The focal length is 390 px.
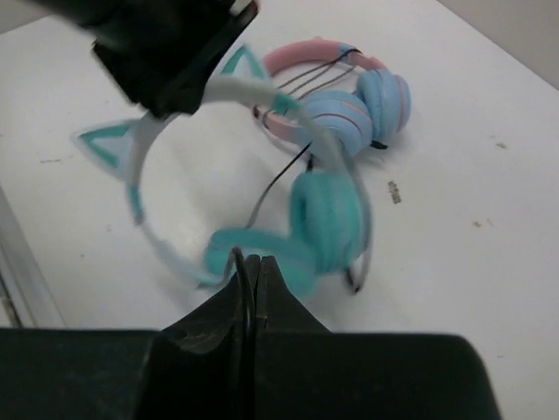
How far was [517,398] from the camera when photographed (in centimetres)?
36.4

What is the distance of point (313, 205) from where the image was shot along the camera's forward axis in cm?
28.2

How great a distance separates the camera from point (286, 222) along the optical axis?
441mm

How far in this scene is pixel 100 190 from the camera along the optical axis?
0.452 metres

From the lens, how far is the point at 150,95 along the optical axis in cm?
23.4

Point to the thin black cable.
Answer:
(268, 183)

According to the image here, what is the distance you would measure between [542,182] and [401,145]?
0.179 meters

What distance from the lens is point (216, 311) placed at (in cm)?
8.8

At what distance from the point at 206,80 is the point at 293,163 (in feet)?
0.673

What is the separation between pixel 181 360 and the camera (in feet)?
0.132

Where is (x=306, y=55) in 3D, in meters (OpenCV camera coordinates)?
(0.038, -0.217, 0.542)

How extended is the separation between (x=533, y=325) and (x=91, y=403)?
0.472 meters

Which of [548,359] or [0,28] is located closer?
[548,359]

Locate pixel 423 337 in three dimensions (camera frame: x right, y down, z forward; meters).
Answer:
(0.013, 0.011, 0.034)

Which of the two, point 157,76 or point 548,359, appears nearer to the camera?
point 157,76

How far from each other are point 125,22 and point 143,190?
294mm

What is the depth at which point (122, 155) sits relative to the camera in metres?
0.284

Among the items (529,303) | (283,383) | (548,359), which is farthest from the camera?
(529,303)
